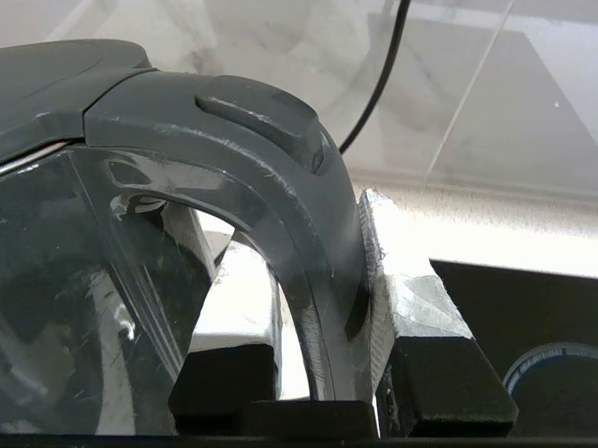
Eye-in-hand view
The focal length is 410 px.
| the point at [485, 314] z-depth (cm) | 37.9 |
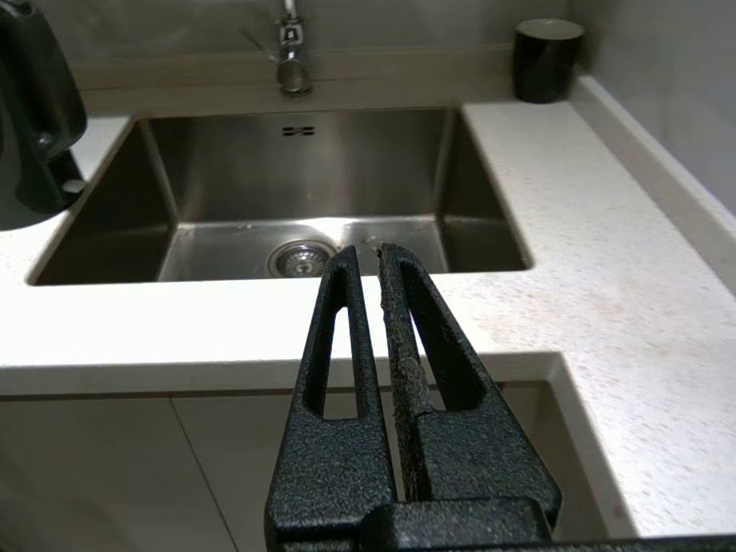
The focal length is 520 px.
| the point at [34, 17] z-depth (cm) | 42.2 |
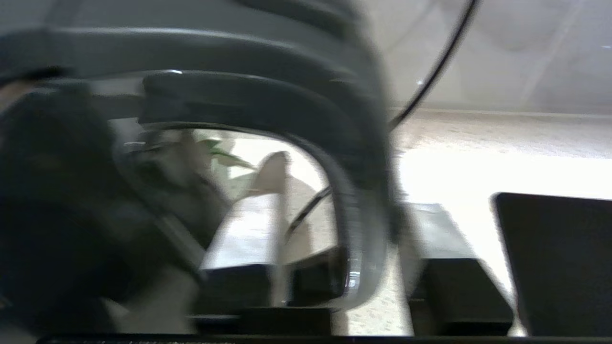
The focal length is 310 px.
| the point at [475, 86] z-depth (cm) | 26.8 |
